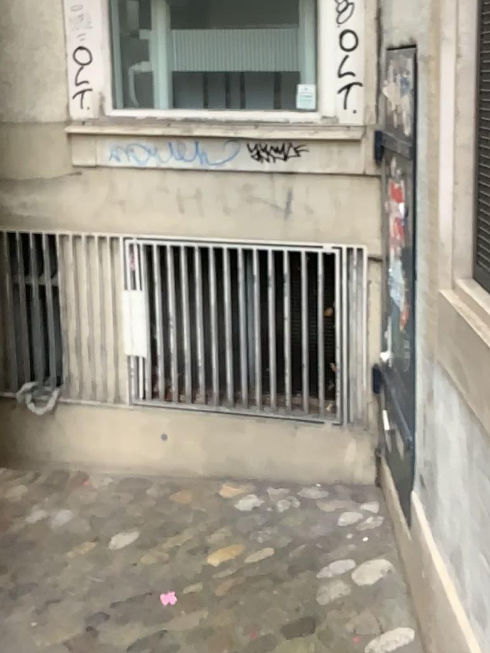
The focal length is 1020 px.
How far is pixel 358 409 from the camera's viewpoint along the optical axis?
336 centimetres

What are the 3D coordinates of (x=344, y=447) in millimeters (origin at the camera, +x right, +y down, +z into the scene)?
(334, 405, 3462)

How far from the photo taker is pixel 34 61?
345 cm

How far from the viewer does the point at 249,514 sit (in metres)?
3.27

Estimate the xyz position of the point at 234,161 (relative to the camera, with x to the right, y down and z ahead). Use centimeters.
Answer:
(-3, -53, 328)

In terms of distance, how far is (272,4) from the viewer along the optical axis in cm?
322

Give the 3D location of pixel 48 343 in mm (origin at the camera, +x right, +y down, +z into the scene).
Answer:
(-697, 55, 3721)

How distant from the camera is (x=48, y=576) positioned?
3045 millimetres

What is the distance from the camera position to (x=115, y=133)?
3412 mm

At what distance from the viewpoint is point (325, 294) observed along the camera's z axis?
10.8 ft

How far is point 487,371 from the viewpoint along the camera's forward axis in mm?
1752

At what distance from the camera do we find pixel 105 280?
3562 millimetres

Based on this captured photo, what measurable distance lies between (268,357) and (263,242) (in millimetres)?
389
